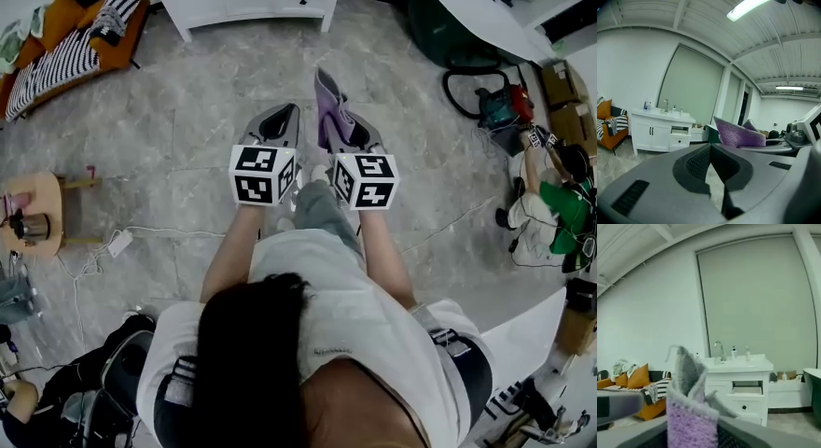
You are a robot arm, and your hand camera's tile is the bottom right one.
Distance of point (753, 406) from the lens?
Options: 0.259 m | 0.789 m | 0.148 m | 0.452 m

0.789 m

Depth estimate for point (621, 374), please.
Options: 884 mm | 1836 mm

1836 mm

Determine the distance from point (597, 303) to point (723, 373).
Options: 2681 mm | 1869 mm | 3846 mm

3846 mm

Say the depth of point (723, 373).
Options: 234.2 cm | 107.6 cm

107.6 cm

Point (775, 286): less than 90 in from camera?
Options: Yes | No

Yes

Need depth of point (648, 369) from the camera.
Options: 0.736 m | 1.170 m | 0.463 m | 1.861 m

1.861 m

